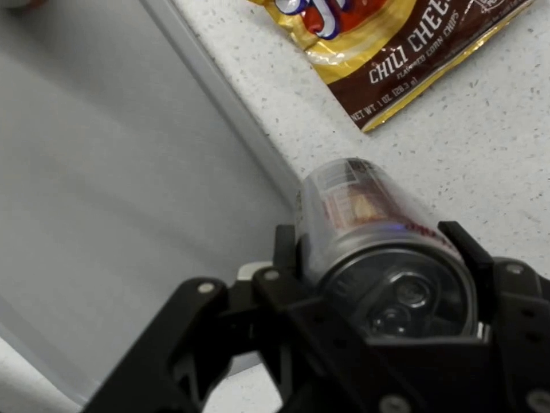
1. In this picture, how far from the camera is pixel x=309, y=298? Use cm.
About 10.6cm.
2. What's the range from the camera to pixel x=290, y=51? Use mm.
About 247mm.
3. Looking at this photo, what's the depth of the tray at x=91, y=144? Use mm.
About 291mm.
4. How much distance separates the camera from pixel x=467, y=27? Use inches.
About 8.4in.
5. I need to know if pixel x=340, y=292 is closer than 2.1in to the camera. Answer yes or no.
No.
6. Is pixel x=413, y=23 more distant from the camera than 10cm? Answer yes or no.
Yes.
